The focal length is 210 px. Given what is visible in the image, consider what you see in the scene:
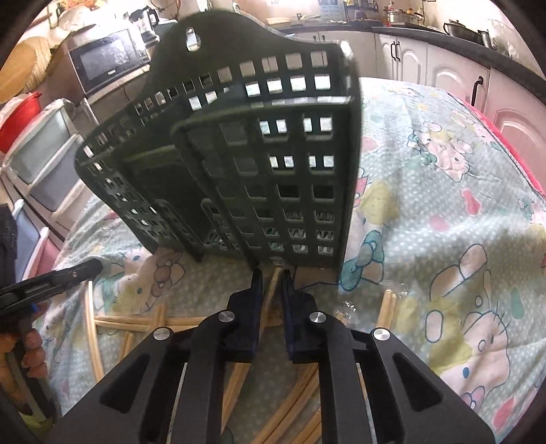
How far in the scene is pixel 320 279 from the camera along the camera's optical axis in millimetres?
128

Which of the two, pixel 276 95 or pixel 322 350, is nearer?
pixel 322 350

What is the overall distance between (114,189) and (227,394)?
0.483 ft

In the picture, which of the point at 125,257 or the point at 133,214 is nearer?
the point at 133,214

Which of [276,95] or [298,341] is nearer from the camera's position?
[298,341]

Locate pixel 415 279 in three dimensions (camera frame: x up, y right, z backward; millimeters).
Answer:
(-34, 91, -106)

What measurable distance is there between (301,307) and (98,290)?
0.707 feet

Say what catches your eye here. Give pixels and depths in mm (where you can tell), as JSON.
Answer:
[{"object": "microwave", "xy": [109, 61]}, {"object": "dark green slotted utensil basket", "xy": [239, 154], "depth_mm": 71}]

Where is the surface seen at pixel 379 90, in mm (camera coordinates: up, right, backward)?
(262, 213, -307)

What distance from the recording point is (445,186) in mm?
145

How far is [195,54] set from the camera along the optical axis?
9.5cm

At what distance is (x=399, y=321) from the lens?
9.8 centimetres

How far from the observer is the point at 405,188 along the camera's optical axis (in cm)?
15.5

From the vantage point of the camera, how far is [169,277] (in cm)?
15.2

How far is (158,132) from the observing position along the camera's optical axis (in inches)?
4.11

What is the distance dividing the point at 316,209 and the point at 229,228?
4.9 centimetres

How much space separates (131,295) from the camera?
0.488ft

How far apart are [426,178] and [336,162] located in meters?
0.16
